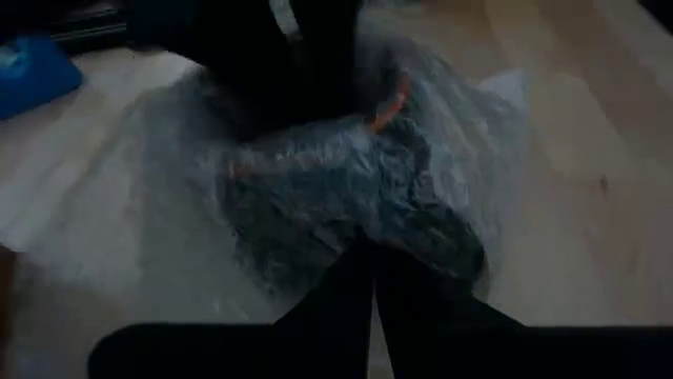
Are the camera and point column 119, row 207 separated by more than 11 centimeters? Reply YES or NO.
YES

Which sits closer to the camera, point column 439, row 218 or point column 54, row 350, in this frame? Tell me briefly.
That's point column 439, row 218.

If you measured from the camera, would point column 485, row 24 or point column 503, row 310 be closer? Tell me briefly.
Looks like point column 503, row 310.

what depth is point column 525, row 152 at
Tell me briefly.
The camera is 21.8 centimeters from point column 525, row 152.

Point column 88, row 245 is how far from point column 525, row 152? Tell me briefly.
Close to 30.2 centimeters.

